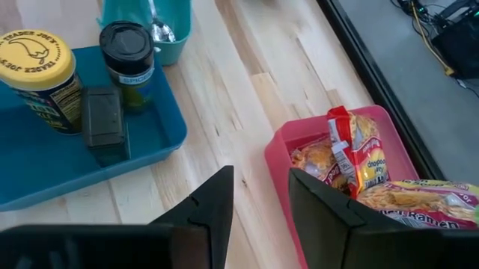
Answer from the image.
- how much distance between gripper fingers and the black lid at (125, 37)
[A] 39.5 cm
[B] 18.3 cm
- B
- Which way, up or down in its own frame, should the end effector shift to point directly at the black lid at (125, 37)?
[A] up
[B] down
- A
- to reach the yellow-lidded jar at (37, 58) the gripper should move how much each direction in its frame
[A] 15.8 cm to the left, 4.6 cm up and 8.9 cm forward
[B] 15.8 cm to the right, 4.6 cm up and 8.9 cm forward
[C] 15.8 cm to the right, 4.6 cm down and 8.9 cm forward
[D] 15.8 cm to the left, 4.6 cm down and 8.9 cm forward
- A
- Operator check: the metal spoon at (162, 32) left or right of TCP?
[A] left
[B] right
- A
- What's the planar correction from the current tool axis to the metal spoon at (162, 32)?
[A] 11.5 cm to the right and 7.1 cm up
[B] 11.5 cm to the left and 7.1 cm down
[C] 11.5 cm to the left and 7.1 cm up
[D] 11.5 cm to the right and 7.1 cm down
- C
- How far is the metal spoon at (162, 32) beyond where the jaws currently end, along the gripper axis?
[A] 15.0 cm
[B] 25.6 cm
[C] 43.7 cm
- B
